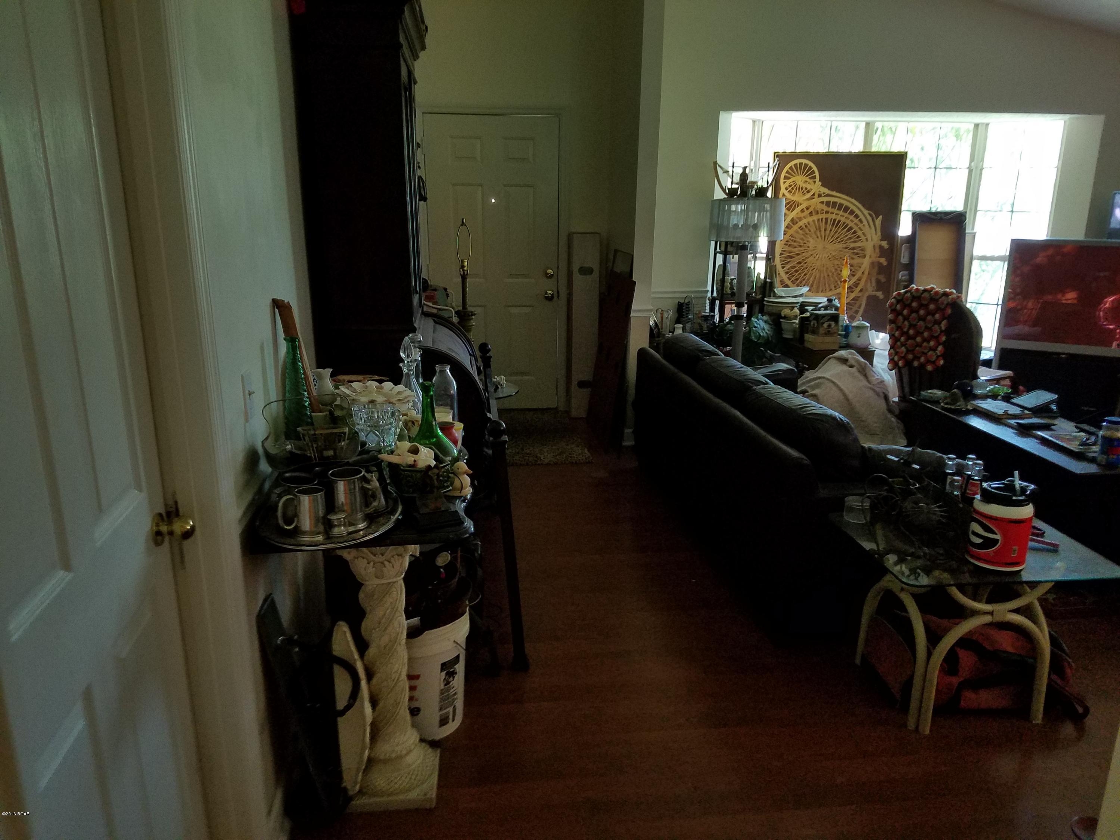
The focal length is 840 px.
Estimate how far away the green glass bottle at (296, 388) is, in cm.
270.1
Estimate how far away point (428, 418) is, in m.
2.337
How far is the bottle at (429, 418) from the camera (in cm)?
241.1
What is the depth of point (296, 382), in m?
2.657
